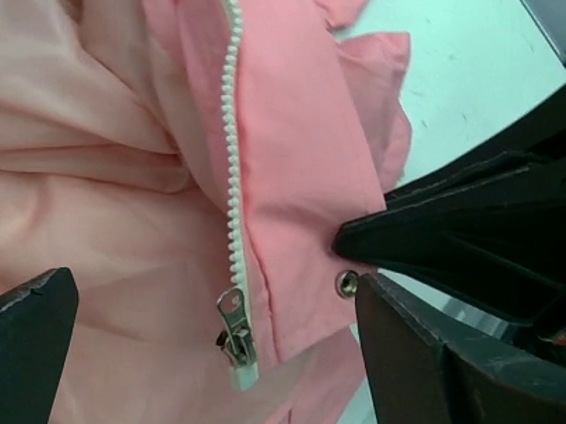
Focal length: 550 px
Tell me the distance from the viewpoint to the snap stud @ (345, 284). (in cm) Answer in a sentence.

The distance from the camera to the snap stud @ (345, 284) comes out to 21.4 cm.

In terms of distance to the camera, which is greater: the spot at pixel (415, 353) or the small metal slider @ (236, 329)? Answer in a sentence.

Between the spot at pixel (415, 353) and the small metal slider @ (236, 329), the one lying at greater depth is the small metal slider @ (236, 329).

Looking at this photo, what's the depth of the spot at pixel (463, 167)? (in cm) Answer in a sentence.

The spot at pixel (463, 167) appears at a camera distance of 19.9 cm.

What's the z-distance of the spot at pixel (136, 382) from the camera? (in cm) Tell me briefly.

The spot at pixel (136, 382) sits 20.8 cm from the camera.

